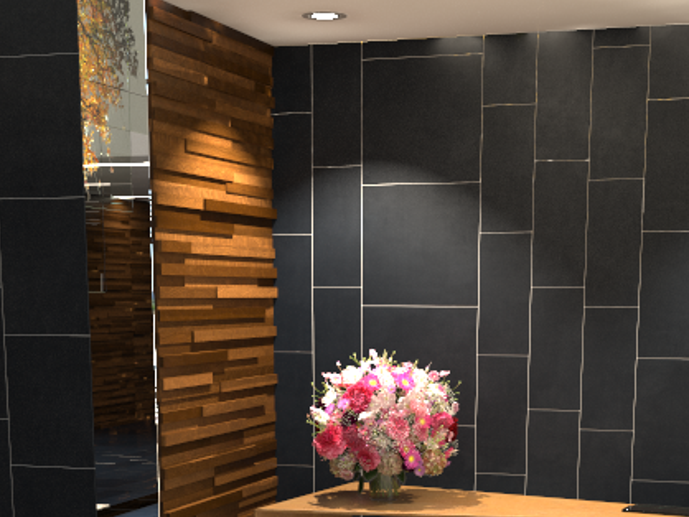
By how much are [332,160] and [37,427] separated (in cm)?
197

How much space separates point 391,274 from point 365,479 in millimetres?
1196

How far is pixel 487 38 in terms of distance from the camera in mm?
6860

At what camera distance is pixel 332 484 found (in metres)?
7.05

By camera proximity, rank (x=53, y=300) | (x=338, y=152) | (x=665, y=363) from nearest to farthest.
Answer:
(x=53, y=300)
(x=665, y=363)
(x=338, y=152)

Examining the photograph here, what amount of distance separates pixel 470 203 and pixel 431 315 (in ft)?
1.79

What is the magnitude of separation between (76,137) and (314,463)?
2018 mm

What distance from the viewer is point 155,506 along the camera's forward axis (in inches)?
234

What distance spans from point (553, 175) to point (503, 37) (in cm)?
65

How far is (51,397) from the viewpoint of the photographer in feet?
20.0

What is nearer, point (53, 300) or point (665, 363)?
point (53, 300)

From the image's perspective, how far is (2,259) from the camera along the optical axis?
6.19 m

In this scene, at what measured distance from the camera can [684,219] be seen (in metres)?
6.54

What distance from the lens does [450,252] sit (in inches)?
271

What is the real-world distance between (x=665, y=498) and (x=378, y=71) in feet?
7.86

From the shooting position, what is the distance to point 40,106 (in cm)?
613

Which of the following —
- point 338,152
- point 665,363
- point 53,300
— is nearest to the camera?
point 53,300

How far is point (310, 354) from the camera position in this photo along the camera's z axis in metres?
7.10

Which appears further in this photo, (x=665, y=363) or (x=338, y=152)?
(x=338, y=152)

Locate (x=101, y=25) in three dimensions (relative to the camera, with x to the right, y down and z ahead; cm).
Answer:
(-96, -89, 604)

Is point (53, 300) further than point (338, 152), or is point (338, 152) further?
point (338, 152)

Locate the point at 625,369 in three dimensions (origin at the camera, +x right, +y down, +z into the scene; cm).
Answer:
(129, 51, 660)

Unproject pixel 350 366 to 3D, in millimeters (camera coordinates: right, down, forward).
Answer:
(25, 475, 6369)
